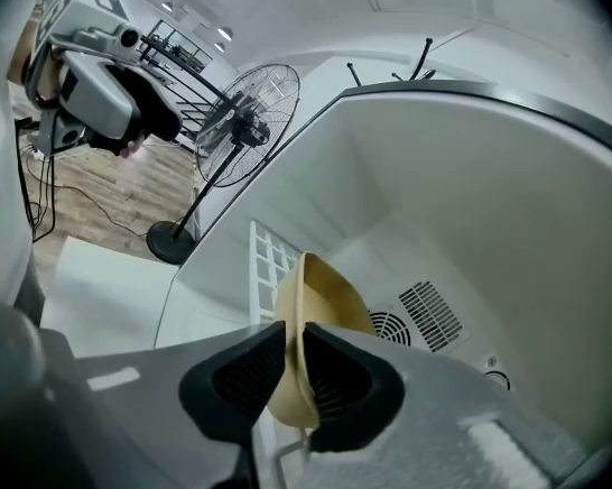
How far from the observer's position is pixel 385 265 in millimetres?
252

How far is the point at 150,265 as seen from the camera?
28.3 centimetres

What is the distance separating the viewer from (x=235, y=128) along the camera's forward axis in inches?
31.11

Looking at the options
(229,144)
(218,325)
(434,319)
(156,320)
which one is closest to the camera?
(434,319)

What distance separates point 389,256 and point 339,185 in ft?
0.44

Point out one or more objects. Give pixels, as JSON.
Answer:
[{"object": "container", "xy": [323, 286]}]

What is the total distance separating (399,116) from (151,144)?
301.9 centimetres

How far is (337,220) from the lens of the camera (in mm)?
275

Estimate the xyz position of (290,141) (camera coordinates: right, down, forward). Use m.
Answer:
(-0.017, -0.125, 0.186)

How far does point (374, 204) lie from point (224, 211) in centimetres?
23.8

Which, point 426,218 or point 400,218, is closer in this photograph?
point 426,218

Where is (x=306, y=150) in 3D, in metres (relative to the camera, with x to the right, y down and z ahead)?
(0.002, -0.116, 0.194)

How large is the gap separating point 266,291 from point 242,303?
8.91 inches

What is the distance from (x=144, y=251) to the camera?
0.92m

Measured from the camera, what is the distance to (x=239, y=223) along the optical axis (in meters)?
0.23

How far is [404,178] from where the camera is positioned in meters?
0.17

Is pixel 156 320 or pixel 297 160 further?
pixel 156 320

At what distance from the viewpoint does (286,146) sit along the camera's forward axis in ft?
0.62
